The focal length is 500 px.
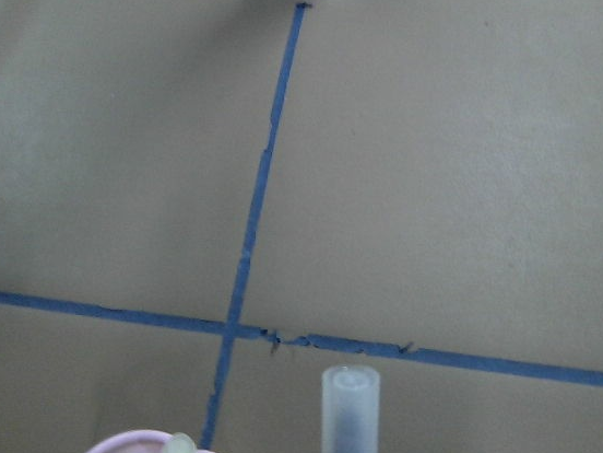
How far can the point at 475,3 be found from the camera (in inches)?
19.71

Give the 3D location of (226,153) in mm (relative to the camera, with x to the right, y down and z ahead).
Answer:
(-68, -66, 457)

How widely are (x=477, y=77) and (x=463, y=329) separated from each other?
237mm

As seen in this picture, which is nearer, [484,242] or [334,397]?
[334,397]

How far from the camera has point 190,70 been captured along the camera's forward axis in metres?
0.508

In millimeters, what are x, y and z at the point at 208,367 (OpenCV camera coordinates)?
(-69, 103, 371)

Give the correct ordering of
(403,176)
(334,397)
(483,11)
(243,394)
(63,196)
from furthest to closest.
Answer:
(483,11) > (63,196) > (403,176) > (243,394) > (334,397)

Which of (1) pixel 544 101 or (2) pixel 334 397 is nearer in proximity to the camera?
(2) pixel 334 397

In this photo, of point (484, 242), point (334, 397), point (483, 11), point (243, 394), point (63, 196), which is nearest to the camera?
point (334, 397)

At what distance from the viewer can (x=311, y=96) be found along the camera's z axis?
474 millimetres

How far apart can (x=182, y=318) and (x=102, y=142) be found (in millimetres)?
200

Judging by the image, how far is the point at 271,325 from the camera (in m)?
0.379

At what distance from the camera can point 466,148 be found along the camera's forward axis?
42.8cm

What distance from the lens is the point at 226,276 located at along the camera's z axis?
0.402 metres

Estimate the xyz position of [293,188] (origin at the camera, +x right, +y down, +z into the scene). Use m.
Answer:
(-0.007, -0.032, 0.431)

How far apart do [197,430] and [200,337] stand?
0.066 metres

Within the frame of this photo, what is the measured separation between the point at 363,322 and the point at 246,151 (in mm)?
187

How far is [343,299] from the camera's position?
382 millimetres

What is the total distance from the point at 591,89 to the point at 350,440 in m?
0.424

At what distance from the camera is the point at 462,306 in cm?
36.8

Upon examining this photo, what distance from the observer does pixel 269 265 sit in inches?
15.82

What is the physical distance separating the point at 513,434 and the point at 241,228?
0.816ft

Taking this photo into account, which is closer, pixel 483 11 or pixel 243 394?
pixel 243 394
